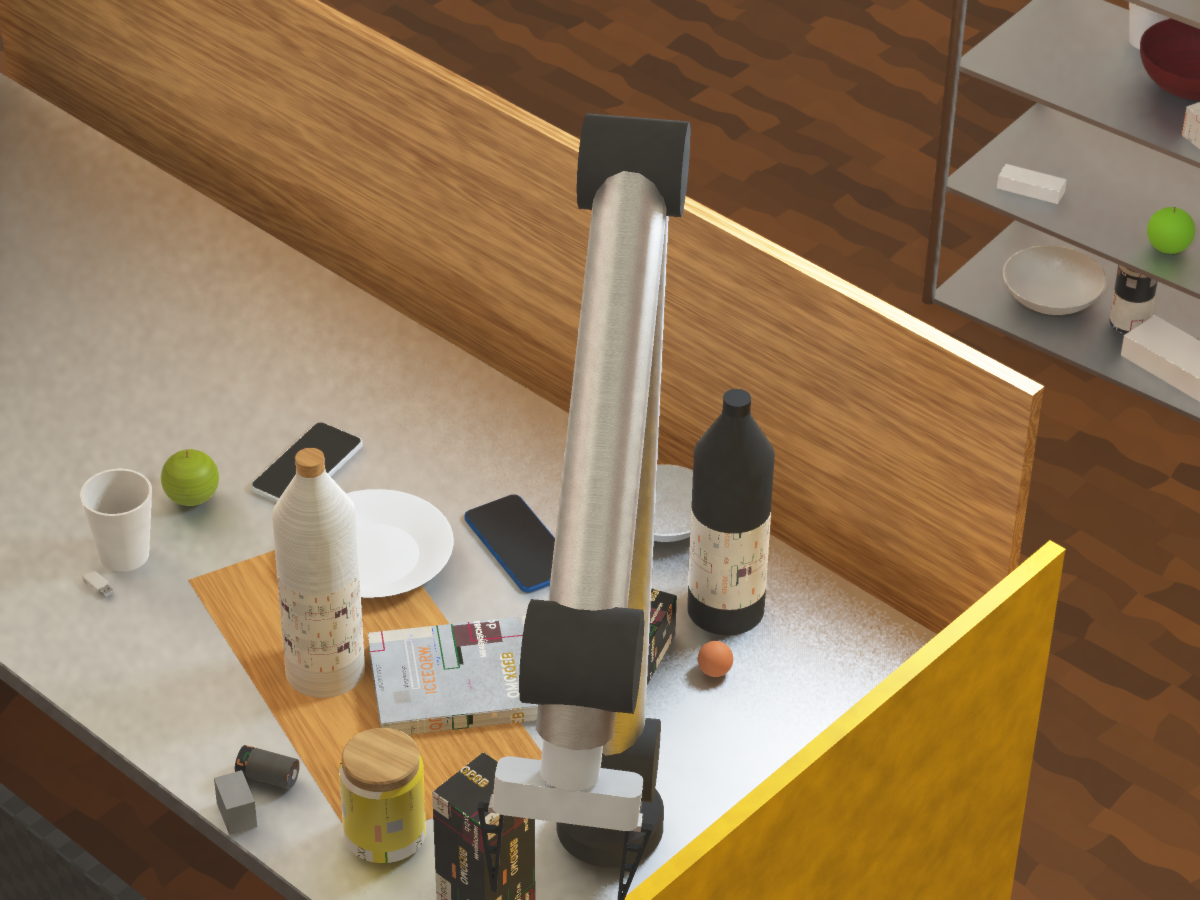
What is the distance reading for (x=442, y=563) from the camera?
329.5 cm

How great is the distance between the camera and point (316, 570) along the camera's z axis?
3.04m

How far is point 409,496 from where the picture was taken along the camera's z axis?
11.094 ft

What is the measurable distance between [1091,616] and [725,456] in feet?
4.58

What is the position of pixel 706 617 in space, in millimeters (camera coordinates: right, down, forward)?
(120, 188, 3235)

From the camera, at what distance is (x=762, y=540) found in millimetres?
3172

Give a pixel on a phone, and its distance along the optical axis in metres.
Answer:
(317, 437), 3.485 metres

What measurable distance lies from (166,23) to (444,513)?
34.29 inches

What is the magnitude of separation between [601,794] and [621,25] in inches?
131.86

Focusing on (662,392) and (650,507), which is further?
(662,392)

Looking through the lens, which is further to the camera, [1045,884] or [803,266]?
[1045,884]

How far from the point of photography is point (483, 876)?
2813 millimetres

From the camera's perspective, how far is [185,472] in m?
3.36

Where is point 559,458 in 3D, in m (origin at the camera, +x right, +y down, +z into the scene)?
(-0.049, 0.010, 3.472)

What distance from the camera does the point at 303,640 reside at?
310.9 centimetres

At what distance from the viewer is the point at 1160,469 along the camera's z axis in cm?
458.1

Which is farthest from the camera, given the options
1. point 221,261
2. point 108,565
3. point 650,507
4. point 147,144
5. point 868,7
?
point 868,7

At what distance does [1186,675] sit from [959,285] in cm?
96.0

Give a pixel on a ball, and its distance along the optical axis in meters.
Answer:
(715, 658), 3.167 meters
